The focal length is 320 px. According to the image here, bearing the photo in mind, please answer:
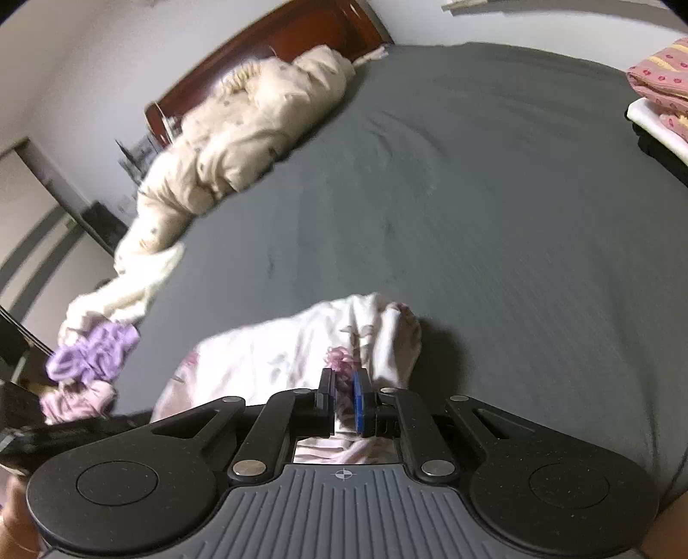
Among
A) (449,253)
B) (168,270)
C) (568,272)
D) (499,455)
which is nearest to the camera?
(499,455)

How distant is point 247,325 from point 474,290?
24.3cm

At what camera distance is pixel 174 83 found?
149.7 centimetres

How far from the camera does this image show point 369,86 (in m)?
0.85

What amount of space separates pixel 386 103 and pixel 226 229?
442 mm

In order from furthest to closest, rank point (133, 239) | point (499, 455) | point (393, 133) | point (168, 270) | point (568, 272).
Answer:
point (133, 239) → point (168, 270) → point (393, 133) → point (568, 272) → point (499, 455)

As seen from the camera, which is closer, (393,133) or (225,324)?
(225,324)

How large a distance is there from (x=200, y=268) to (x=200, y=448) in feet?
1.84

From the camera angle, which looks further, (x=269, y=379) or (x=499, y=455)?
(x=269, y=379)

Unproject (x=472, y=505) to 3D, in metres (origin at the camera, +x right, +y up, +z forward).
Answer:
(0.023, -0.037, 0.045)

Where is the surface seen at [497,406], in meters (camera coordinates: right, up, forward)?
(0.089, -0.063, 0.164)

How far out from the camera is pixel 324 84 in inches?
30.73

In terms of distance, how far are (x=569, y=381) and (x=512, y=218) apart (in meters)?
0.15

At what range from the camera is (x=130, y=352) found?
0.52 metres

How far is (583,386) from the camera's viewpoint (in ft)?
0.45

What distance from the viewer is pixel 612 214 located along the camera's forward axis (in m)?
0.18

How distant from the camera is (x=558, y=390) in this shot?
0.15 meters

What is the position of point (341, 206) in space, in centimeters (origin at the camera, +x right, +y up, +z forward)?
(-0.3, 11.8, 41.0)

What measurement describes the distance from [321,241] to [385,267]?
117 mm

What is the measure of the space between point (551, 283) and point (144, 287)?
734 millimetres

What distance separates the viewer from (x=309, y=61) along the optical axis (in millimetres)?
858

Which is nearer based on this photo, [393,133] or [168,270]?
[393,133]

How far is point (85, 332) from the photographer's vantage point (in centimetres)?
56.0
